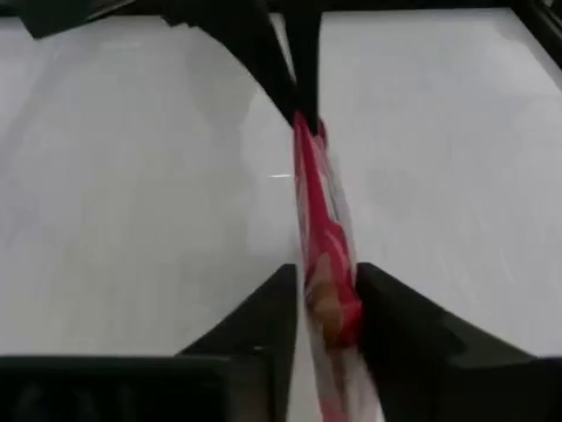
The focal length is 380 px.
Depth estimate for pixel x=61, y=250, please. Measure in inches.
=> Estimated at 10.0 in.
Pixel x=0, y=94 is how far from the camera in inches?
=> 13.3 in or so.
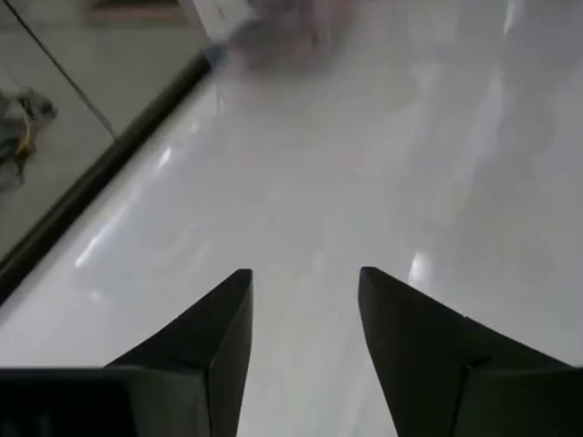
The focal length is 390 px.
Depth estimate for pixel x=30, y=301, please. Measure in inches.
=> Estimated at 12.1 in.
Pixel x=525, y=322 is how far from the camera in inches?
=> 8.7 in or so.
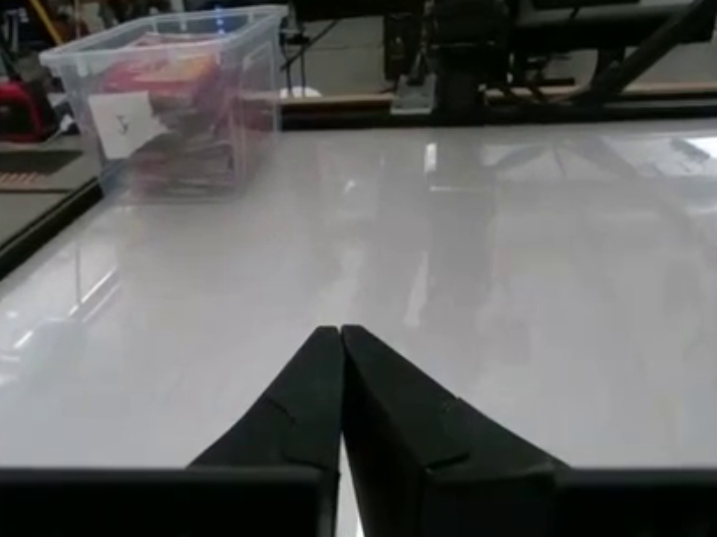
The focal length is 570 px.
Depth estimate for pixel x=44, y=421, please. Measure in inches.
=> Estimated at 11.6 in.
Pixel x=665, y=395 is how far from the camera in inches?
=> 11.8 in or so.
